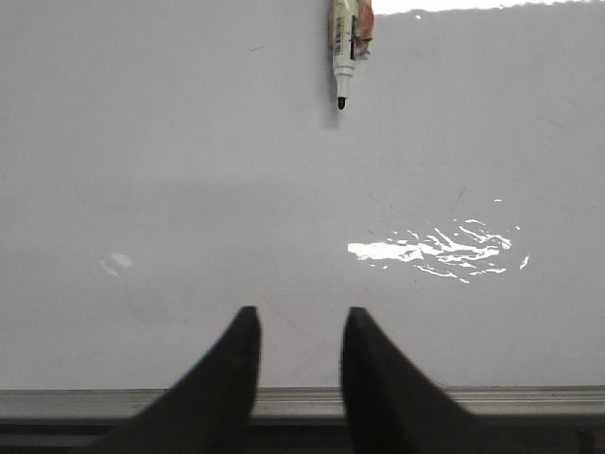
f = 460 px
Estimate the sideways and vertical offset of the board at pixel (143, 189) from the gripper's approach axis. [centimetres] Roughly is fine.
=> The in-plane displacement from the gripper axis to the board at pixel (143, 189) amounts to 11 centimetres to the left and 3 centimetres down.
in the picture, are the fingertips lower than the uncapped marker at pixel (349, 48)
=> Yes.
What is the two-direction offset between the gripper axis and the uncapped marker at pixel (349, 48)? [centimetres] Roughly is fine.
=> To center the uncapped marker at pixel (349, 48) on the tool axis, the gripper moves 3 centimetres to the right and 6 centimetres up.
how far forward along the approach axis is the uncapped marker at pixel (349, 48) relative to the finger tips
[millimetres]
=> The forward distance from the fingertips along the gripper's pointing direction to the uncapped marker at pixel (349, 48) is 217 millimetres.
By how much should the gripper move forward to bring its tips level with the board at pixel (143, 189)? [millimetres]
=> The forward offset of the board at pixel (143, 189) from the gripper's fingertips along the gripper's pointing direction is 215 millimetres.
